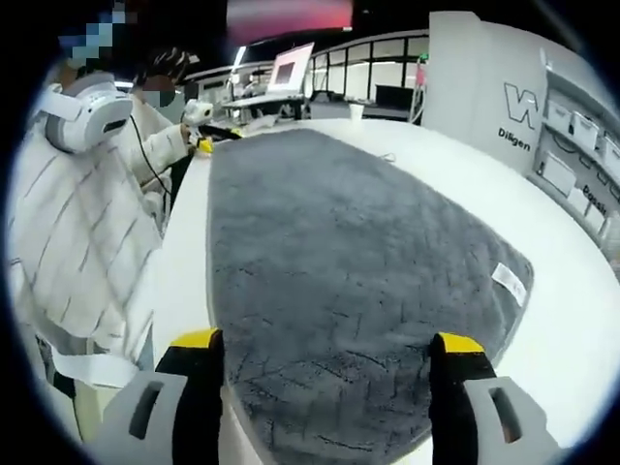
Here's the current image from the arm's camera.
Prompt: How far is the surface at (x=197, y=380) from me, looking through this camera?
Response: around 2.2 inches

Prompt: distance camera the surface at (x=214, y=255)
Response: around 7.2 inches

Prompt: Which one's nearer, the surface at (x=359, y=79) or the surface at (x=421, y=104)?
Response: the surface at (x=421, y=104)

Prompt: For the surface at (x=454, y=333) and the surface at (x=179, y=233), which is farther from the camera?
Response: the surface at (x=179, y=233)

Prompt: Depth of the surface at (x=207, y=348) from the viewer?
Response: around 3.2 inches

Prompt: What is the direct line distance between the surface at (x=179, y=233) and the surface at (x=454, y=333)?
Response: around 12.1 inches

